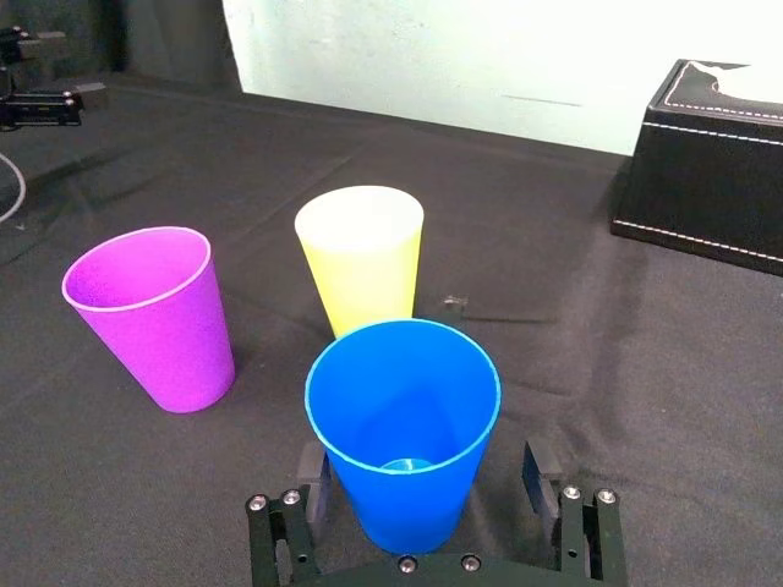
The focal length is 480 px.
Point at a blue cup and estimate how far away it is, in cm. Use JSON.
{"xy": [404, 391], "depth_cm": 18.7}
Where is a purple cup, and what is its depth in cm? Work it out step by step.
Location: (142, 287)
Edge pixels: (110, 240), (233, 380)
Apparent size = √((233 − 110)² + (380 − 240)²) = 186 px
True size ≈ 9.3 cm
Distance from the camera = focal length × true size / apparent size = 480 × 9.3 / 186 = 24.0 cm
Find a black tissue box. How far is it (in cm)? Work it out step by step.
Location: (702, 192)
Edge pixels: (695, 252), (734, 98)
Apparent size = √((734 − 695)² + (252 − 98)²) = 159 px
True size ≈ 10.1 cm
Distance from the camera = focal length × true size / apparent size = 480 × 10.1 / 159 = 30.5 cm
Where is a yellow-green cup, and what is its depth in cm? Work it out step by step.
Location: (360, 231)
Edge pixels: (311, 270), (420, 241)
Apparent size = √((420 − 311)² + (270 − 241)²) = 113 px
True size ≈ 5.5 cm
Distance from the camera = focal length × true size / apparent size = 480 × 5.5 / 113 = 23.4 cm
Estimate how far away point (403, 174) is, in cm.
45.8
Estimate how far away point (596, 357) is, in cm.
27.2
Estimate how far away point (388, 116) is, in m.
0.571
